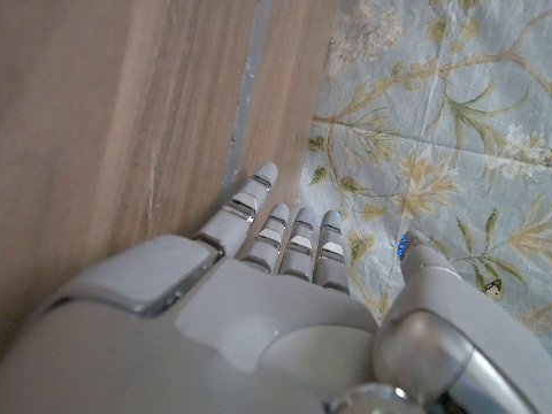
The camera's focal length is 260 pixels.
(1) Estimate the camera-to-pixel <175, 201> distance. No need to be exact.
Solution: 130mm.
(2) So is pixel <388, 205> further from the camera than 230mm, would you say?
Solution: Yes.
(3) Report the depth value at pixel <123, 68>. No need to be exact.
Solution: 91mm.
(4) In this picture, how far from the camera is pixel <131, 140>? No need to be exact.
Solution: 100mm.
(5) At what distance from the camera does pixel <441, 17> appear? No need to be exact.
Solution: 352mm.
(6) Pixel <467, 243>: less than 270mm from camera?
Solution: No.
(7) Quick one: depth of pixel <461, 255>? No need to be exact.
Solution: 367mm.
